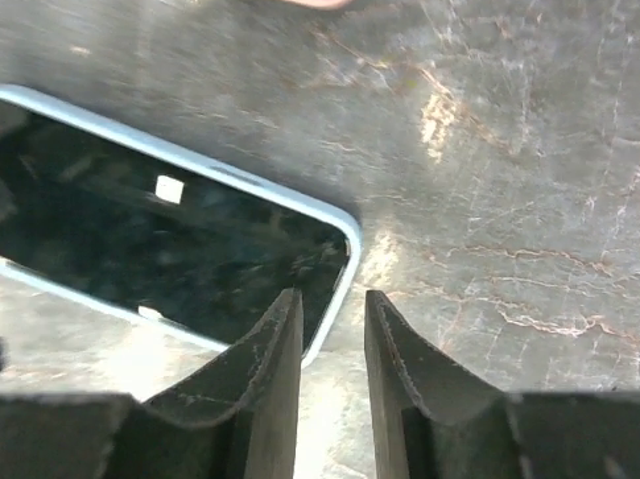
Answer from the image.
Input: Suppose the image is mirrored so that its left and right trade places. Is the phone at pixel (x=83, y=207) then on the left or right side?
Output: Right.
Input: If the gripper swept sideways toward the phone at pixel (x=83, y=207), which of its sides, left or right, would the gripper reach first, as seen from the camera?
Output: Right.
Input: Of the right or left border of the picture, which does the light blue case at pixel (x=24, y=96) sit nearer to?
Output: Left.
